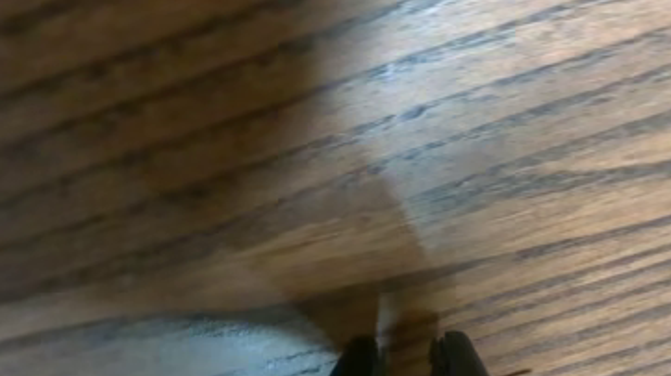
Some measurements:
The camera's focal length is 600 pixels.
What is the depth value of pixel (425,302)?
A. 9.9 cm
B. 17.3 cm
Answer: A.
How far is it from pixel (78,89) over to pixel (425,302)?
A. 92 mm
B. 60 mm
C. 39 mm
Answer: B.
